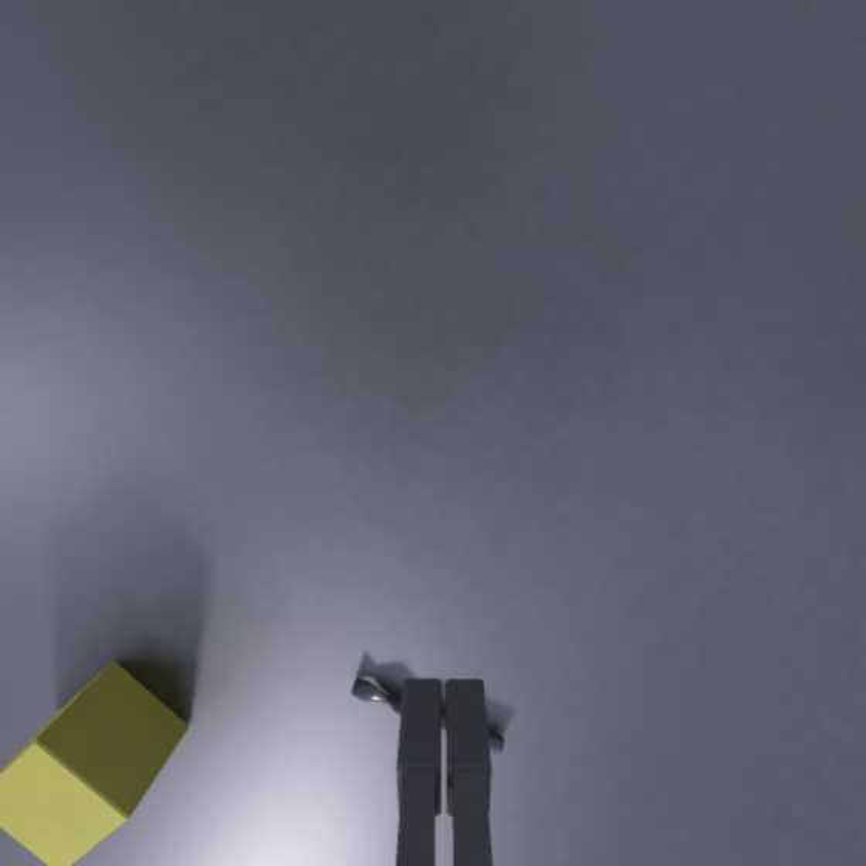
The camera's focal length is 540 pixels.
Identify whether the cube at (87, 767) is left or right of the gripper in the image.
left
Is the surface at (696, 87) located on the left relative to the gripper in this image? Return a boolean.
false
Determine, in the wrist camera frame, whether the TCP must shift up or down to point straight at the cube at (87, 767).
down
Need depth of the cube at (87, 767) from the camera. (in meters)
0.198
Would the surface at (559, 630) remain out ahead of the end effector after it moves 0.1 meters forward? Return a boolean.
false
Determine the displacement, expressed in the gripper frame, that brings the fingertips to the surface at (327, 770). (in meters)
0.051 to the left, then 0.116 down, then 0.065 forward
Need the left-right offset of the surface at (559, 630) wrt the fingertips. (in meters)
0.046 to the right
